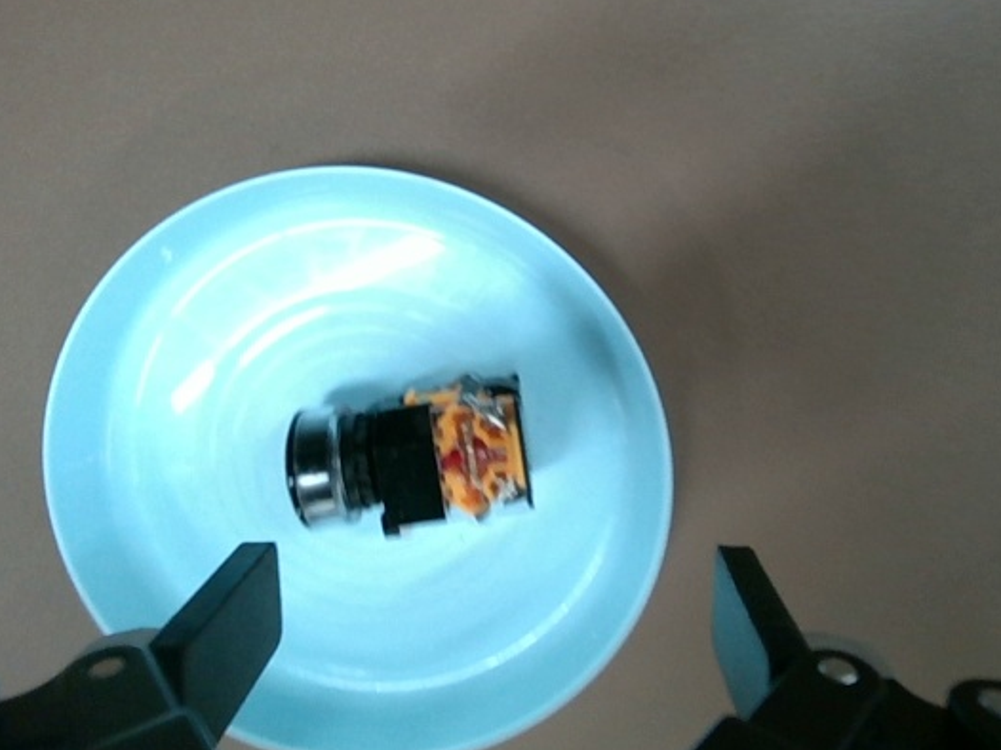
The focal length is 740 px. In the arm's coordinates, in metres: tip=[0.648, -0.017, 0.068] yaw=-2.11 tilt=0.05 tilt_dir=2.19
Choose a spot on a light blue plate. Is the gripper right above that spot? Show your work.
Light blue plate: at (137, 337)
Spot straight below the gripper: (508, 509)
Error right in the image ≈ -0.109 m
Error up in the image ≈ 0.048 m
Image right, in the arm's axes = (cos(yaw), sin(yaw)) = (cos(-2.11), sin(-2.11)) = (-0.513, -0.858)
Image up, in the arm's axes = (-sin(yaw), cos(yaw)) = (0.858, -0.513)
Move = error right * image right + error up * image up = -0.109 * (-0.513, -0.858) + 0.048 * (0.858, -0.513) = (0.097, 0.069) m
Target = tip + move = (0.648, -0.017) + (0.097, 0.069) = (0.745, 0.052) m
Length of the move = sqrt(0.097^2 + 0.069^2) = 0.119 m
Lined up (within 0.02 m)? 0.119 >= 0.02, so no
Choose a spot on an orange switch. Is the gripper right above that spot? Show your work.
Orange switch: at (423, 457)
Spot straight below the gripper: (508, 509)
Error right in the image ≈ -0.022 m
Error up in the image ≈ 0.016 m
Image right, in the arm's axes = (cos(yaw), sin(yaw)) = (cos(-2.11), sin(-2.11)) = (-0.513, -0.858)
Image up, in the arm's axes = (-sin(yaw), cos(yaw)) = (0.858, -0.513)
Move = error right * image right + error up * image up = -0.022 * (-0.513, -0.858) + 0.016 * (0.858, -0.513) = (0.025, 0.011) m
Target = tip + move = (0.648, -0.017) + (0.025, 0.011) = (0.673, -0.006) m
Length of the move = sqrt(0.025^2 + 0.011^2) = 0.027 m
Lined up (within 0.02 m)? 0.027 >= 0.02, so no
